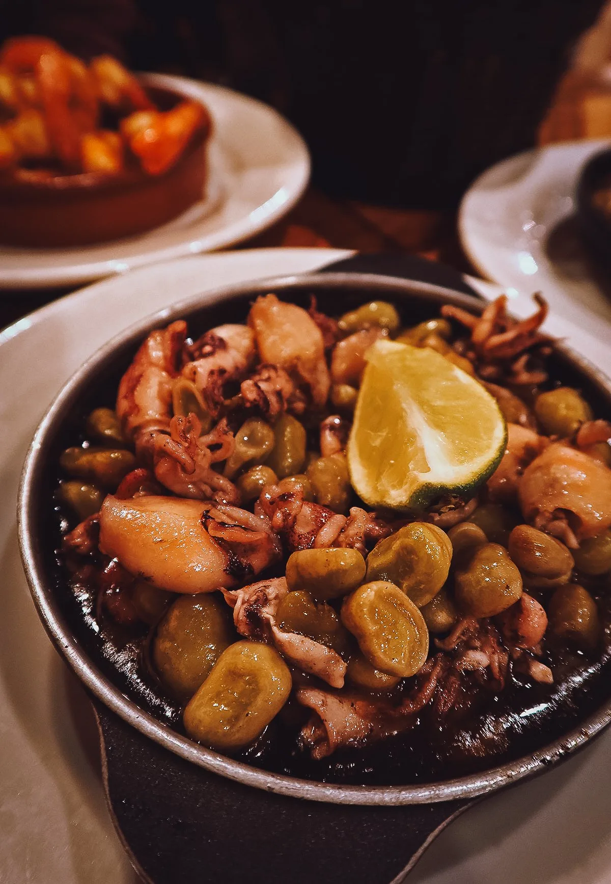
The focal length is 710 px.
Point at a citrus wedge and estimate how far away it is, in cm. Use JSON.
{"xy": [421, 429], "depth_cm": 16.7}
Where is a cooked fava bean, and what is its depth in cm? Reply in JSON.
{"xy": [239, 697], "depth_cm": 13.8}
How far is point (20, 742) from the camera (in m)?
0.159
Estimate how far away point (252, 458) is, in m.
0.174
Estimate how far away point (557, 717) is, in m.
0.150
